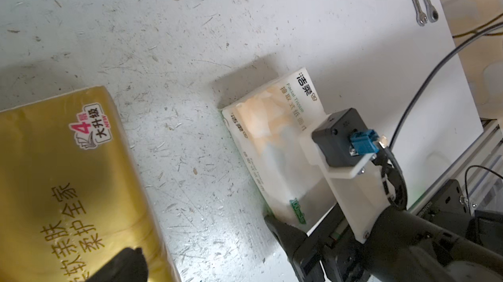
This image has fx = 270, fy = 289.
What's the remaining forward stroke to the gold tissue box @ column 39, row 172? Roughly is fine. Around 6 cm
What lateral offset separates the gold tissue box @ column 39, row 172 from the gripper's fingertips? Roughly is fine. Left by 13 cm
